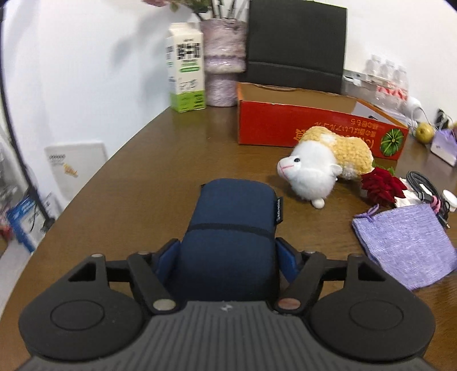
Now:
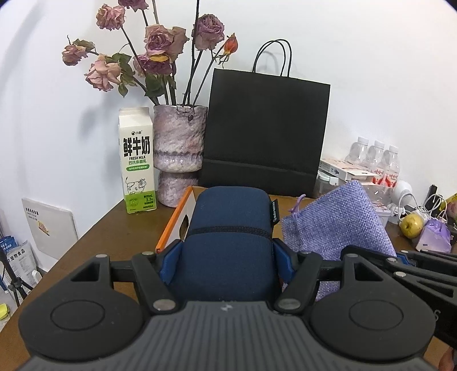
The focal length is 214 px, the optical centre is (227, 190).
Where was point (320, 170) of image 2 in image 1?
[344, 75]
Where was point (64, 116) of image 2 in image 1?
[93, 51]
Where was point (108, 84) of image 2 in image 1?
out of view
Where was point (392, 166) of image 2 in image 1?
[403, 83]
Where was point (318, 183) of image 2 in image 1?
[344, 83]
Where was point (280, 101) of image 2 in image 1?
[308, 17]
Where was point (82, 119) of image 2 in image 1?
[114, 49]
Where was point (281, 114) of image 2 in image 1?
[310, 27]
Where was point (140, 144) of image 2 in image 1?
[192, 49]
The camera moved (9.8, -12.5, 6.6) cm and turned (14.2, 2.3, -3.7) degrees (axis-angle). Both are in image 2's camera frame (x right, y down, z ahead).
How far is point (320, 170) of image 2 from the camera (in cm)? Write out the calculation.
In image 1: (344, 75)
Lens distortion: too large to triangulate
Depth: about 49.3 cm
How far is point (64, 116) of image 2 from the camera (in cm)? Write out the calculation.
In image 1: (93, 51)
Lens distortion: too large to triangulate
Depth: about 54.8 cm
